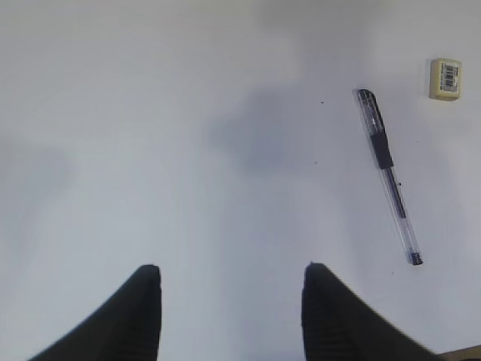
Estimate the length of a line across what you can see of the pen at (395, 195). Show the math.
Physical size ~ 15.1 cm
Edge pixels: (364, 89), (416, 264)
Apparent size = sqrt((416 - 364)**2 + (264 - 89)**2) = 183 px
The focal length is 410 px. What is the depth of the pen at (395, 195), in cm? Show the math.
Depth = focal length * physical size / apparent size = 410 * 15.1 / 183 = 33.8 cm
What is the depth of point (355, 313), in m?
0.089
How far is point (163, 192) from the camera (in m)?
0.318
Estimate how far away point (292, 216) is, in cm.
33.2
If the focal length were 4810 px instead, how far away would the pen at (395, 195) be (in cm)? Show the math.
Depth = focal length * physical size / apparent size = 4810 * 15.1 / 183 = 396.9 cm
